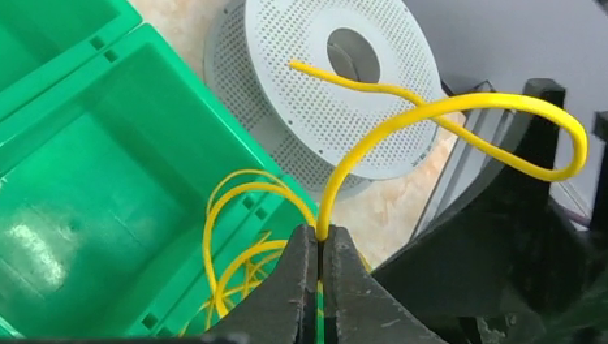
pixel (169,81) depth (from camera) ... 13.2 inches
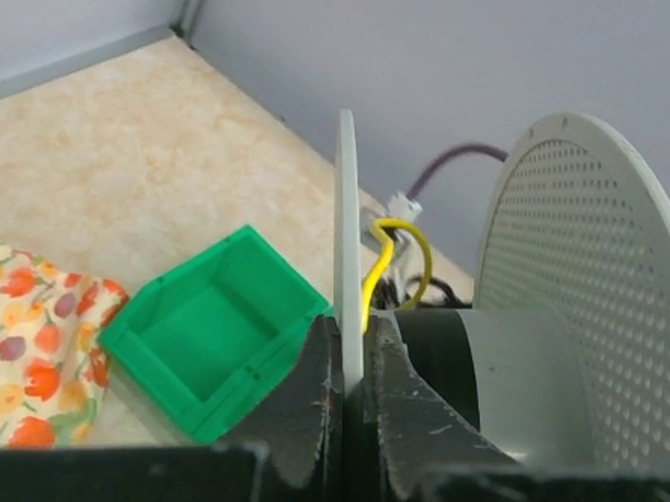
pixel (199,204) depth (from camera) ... 30.5 inches
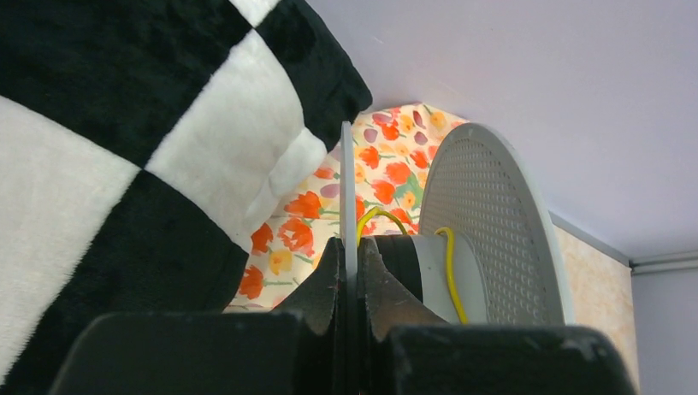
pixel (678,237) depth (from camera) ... 26.7 inches
